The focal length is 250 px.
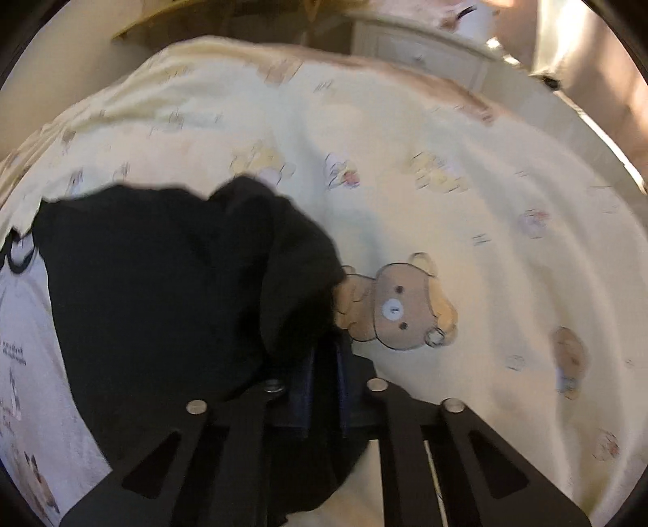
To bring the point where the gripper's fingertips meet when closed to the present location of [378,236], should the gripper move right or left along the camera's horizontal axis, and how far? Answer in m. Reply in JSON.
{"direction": "right", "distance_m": 0.024}

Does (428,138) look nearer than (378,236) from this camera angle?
No

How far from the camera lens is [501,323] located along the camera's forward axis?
9.9cm

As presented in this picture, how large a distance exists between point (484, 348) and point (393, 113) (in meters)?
0.171

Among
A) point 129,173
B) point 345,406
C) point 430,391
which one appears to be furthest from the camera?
point 129,173

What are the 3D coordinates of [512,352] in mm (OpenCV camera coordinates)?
(92, 39, 93)

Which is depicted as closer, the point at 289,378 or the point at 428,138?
the point at 289,378

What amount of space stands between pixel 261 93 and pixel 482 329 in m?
0.238

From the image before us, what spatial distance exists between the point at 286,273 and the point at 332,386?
0.146ft

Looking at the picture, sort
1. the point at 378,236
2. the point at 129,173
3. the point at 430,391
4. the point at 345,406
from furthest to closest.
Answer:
the point at 129,173
the point at 378,236
the point at 430,391
the point at 345,406

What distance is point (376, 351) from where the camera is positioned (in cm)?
10.0

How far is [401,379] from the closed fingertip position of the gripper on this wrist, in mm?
47

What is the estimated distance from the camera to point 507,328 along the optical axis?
3.85 inches

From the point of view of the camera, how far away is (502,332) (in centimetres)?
9.7

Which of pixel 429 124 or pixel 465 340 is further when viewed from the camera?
pixel 429 124

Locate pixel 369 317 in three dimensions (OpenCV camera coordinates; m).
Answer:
(0.020, 0.019, 0.105)

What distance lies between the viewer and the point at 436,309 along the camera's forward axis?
0.330 ft

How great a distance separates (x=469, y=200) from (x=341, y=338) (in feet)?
0.372

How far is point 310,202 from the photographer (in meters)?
0.129

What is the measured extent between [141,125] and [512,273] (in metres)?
0.349

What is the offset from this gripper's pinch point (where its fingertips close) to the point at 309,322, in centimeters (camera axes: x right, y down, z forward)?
(-0.6, -1.9, -4.2)

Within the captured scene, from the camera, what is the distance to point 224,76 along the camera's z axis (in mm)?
188

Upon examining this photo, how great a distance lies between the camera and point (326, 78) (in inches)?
6.73

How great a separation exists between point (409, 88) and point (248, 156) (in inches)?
6.63

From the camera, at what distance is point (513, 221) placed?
131mm

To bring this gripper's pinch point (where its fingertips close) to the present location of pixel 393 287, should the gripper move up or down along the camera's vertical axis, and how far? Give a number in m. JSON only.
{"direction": "up", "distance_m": 0.030}

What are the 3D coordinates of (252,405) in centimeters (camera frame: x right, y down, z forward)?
(-2.1, 4.0, 6.6)
